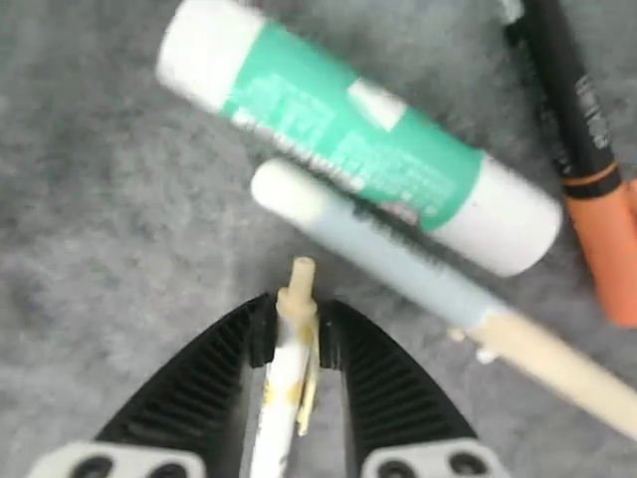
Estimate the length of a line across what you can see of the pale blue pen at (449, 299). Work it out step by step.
Actual size ≈ 1.2 cm
Endpoints: (438, 316), (465, 276)
Apparent size = √((465 − 438)² + (316 − 276)²) = 48 px
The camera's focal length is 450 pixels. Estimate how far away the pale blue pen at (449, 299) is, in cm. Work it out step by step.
Depth = focal length × actual size ÷ apparent size = 450 × 1.2 ÷ 48 = 11.2 cm
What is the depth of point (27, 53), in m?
0.10
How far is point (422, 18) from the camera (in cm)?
9.1
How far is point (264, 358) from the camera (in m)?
0.11
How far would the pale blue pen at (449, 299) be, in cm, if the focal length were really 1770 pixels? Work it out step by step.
Depth = focal length × actual size ÷ apparent size = 1770 × 1.2 ÷ 48 = 44.2 cm
